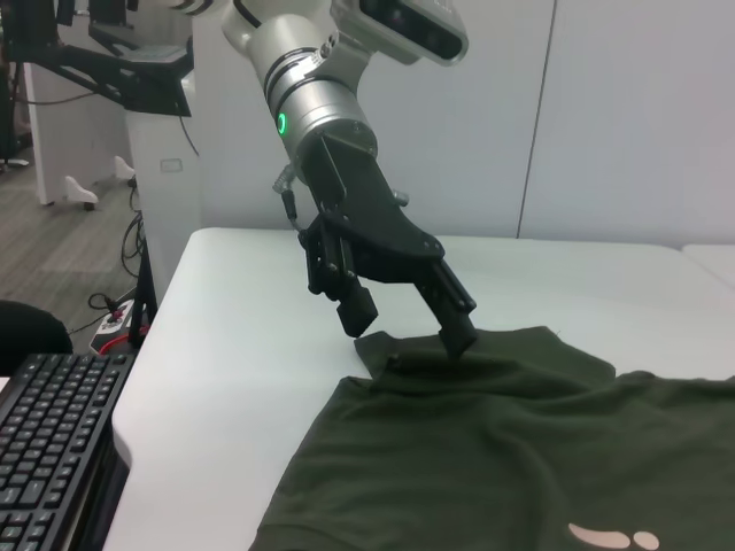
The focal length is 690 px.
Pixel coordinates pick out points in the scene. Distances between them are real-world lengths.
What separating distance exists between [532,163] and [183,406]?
0.520m

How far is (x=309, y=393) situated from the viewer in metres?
0.496

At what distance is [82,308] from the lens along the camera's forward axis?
6.787ft

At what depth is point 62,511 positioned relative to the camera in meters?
0.607

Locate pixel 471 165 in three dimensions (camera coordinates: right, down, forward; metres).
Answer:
(0.114, -0.132, 0.814)

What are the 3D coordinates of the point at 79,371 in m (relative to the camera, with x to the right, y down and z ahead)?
(-0.339, 0.107, 0.809)

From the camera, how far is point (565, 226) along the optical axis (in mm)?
856

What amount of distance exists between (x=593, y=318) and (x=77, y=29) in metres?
1.715

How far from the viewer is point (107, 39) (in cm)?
178.3

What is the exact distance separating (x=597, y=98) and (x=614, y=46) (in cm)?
5.6

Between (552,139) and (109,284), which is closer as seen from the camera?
(552,139)

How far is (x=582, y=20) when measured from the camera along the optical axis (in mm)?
757

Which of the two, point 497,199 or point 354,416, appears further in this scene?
point 497,199

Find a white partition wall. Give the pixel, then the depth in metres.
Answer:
(598, 115), 0.800 metres

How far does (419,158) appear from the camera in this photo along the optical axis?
804mm

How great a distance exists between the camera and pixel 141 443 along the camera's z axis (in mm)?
432

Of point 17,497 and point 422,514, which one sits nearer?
point 422,514

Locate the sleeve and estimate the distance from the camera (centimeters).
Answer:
(481, 356), 52.8 centimeters

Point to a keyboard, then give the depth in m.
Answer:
(45, 447), 0.681 m

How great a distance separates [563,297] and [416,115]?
265mm
